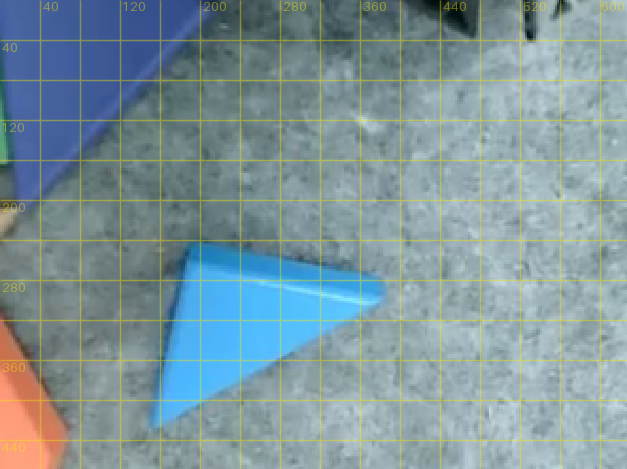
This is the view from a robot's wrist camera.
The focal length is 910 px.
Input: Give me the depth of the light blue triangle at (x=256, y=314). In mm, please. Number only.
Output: 151
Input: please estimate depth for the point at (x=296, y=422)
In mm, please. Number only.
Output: 164
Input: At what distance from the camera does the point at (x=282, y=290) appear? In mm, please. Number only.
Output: 149
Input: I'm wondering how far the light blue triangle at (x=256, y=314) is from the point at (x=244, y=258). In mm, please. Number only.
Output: 9
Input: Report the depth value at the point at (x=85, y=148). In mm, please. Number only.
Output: 149
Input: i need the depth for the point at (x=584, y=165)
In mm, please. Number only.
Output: 146
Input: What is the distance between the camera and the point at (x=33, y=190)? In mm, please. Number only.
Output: 150
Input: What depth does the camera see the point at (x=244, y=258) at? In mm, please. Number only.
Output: 151
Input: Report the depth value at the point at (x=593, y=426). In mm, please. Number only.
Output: 157
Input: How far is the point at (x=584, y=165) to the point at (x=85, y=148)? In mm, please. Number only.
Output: 80
